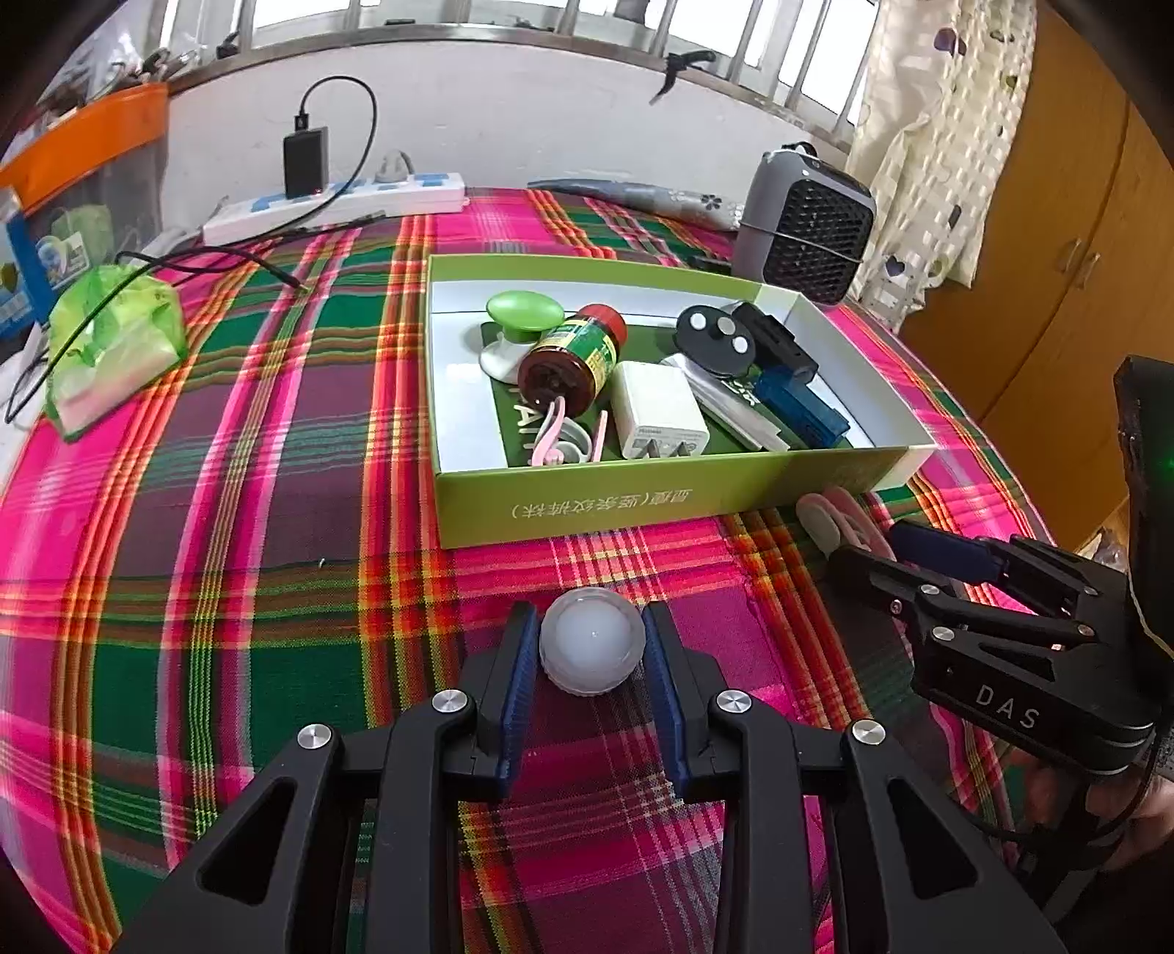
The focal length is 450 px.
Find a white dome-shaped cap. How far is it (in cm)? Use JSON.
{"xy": [593, 650], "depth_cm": 10.9}
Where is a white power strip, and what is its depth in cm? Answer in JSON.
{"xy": [334, 210], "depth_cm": 28.7}
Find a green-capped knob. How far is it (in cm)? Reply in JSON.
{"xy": [525, 312], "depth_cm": 17.2}
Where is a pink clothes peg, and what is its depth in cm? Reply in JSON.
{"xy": [562, 441], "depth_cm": 16.1}
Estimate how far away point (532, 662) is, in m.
0.102
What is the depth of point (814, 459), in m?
0.152
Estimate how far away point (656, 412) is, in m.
0.165
